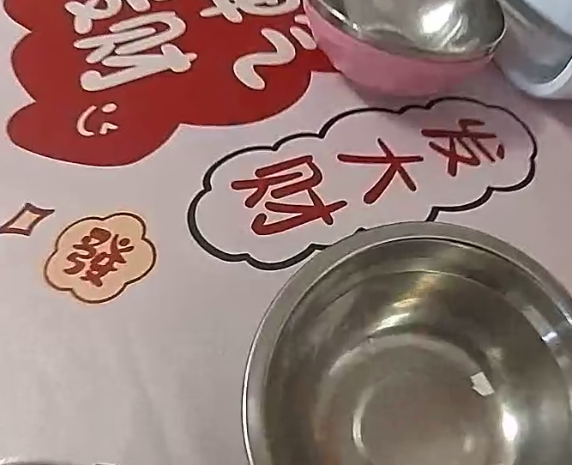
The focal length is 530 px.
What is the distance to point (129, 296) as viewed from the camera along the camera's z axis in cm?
24.1

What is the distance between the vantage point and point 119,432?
207 millimetres

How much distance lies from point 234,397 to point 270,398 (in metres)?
0.044

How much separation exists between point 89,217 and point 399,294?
159mm

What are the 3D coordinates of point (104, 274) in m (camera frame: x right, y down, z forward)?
(-0.088, 0.018, 0.246)

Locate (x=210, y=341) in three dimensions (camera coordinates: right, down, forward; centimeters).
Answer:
(-3.4, 4.8, 23.2)

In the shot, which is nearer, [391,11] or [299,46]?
[391,11]

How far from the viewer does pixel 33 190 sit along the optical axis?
0.269 meters

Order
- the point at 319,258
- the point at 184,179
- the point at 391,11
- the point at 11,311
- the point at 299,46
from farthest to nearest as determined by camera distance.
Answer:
the point at 299,46
the point at 391,11
the point at 184,179
the point at 11,311
the point at 319,258

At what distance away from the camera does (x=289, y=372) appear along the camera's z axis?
0.198 metres

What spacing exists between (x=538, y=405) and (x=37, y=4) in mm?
431

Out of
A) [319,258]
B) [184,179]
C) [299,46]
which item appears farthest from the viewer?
[299,46]

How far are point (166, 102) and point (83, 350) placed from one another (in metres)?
0.155

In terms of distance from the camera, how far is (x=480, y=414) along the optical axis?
221 millimetres

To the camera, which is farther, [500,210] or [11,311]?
[500,210]

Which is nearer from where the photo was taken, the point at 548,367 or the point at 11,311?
the point at 548,367

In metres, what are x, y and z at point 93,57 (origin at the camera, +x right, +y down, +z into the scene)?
(-0.127, -0.121, 0.325)

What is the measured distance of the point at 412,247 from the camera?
0.210 meters

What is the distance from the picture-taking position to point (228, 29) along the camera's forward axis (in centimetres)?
34.5

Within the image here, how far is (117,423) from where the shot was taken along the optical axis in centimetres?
21.0

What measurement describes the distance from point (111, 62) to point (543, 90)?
28.1cm

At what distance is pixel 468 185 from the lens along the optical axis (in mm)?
290

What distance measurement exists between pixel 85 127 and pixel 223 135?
0.272 ft
